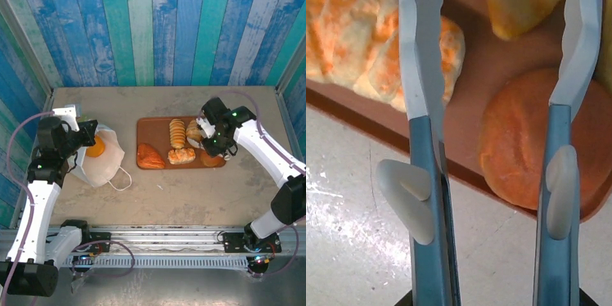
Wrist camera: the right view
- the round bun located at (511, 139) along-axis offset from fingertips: 11.2 centimetres.
